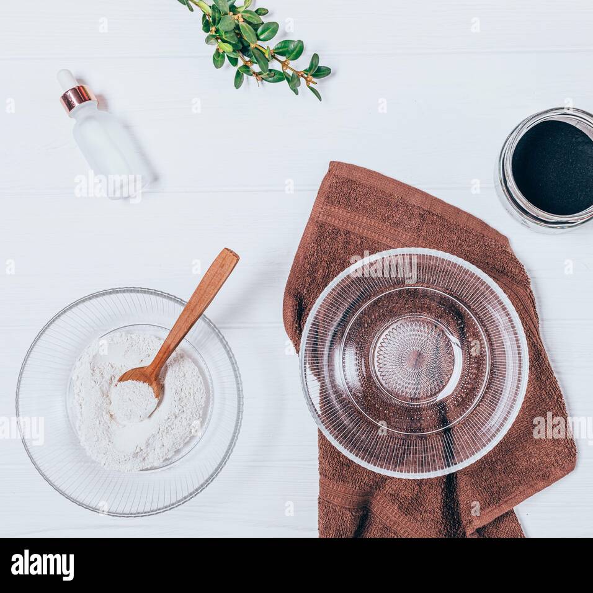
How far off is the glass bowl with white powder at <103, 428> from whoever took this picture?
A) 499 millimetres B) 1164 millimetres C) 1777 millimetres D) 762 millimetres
A

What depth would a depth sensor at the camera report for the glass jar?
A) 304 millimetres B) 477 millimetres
B

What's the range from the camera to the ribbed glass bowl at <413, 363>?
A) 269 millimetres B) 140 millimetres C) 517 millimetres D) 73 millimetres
C

